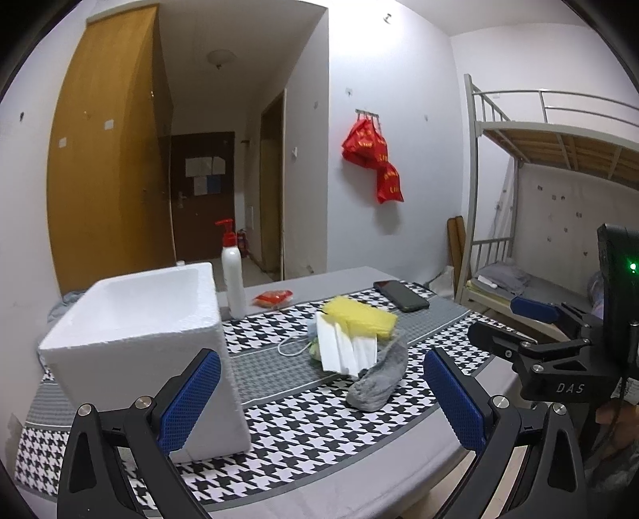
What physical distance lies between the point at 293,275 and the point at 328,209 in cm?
85.9

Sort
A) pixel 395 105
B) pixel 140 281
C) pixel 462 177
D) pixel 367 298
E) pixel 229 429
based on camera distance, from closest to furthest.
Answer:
pixel 229 429 < pixel 140 281 < pixel 367 298 < pixel 395 105 < pixel 462 177

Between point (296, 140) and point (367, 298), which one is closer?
point (367, 298)

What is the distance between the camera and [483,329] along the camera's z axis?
5.50 inches

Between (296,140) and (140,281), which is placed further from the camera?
(296,140)

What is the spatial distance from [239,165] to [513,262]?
3.877 metres

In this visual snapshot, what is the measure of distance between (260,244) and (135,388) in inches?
119.60

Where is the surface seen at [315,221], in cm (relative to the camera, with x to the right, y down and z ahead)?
(-3.9, -39.4, 169.8)

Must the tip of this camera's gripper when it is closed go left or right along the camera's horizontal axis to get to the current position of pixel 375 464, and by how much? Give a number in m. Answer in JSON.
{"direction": "right", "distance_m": 0.056}

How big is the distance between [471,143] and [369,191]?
0.790m

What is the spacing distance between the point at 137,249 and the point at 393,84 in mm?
2281

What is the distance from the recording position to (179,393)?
75mm

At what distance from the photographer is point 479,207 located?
6.663 feet

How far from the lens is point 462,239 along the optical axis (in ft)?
7.213

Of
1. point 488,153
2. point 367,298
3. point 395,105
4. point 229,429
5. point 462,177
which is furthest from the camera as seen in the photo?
point 462,177

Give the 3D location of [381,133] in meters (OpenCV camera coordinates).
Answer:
(0.438, -1.054, 1.531)

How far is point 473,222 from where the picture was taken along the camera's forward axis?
1.274 m

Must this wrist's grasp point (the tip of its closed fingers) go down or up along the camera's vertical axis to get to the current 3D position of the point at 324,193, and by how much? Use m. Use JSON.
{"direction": "up", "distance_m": 0.581}

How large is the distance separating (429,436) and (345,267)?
1.522 meters

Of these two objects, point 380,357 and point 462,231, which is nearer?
point 380,357

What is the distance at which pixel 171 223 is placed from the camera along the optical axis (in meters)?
3.234

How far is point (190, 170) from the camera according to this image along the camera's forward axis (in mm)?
3156

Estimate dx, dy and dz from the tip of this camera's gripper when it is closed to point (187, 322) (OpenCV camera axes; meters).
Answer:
(-0.095, -0.003, 0.025)

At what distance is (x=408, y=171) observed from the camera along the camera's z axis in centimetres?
174.6

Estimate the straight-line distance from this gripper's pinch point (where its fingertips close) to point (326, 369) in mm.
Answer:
193

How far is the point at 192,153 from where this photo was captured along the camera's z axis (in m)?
3.074

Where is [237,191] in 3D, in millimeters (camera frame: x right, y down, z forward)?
(-1343, -1386, 3633)
